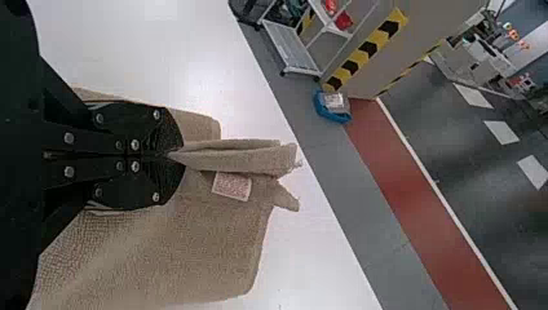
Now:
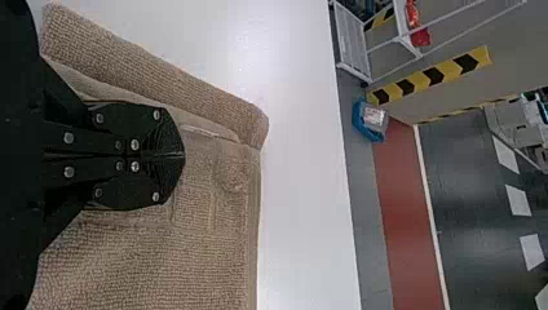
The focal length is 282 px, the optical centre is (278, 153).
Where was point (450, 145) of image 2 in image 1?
[416, 104]
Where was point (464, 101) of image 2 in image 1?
[406, 59]
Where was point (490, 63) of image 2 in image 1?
[407, 20]
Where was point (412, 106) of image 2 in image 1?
[364, 81]
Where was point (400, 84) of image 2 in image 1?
[345, 66]
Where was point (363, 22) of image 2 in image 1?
[294, 27]
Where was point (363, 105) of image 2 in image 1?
[321, 95]
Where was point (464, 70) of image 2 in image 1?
[390, 33]
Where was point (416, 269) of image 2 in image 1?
[429, 220]
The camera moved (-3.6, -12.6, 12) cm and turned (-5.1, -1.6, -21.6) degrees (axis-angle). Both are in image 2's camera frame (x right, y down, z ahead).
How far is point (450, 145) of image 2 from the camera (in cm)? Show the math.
Same point in image 1: (416, 104)
Lens distortion: small
Without the rotation = (416, 104) rotated by (5.1, 1.6, 21.6) degrees = (441, 135)
Shift in y = 135 - 145 = -10 px
Pixels from centre = 135 - 153 = -18 px
Depth = (focal length * move down - pixels from centre * move ahead) / shift = (282 * (-12.6) - (-18) * 12) / (-10) = (-3553.2 - (-216)) / (-10) = -3337.2 / (-10) = 333.7 cm
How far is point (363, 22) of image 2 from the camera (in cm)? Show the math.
Same point in image 1: (294, 27)
Lens distortion: small
Without the rotation = (294, 27) rotated by (5.1, 1.6, 21.6) degrees = (355, 13)
Shift in y = 13 - 22 = -9 px, too small to triangulate
Depth ~ 236.4 cm
